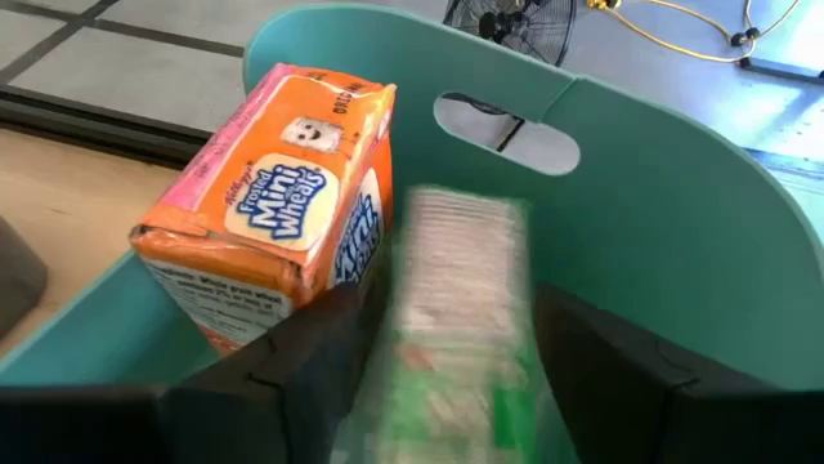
Before I do anything, I need to know how wide the orange cereal box located at (277, 245) is. Reply in plain English.

54 mm wide.

What's your best estimate of how long the orange cereal box located at (277, 245) is? Reply in plain English.

My estimate is 84 mm.

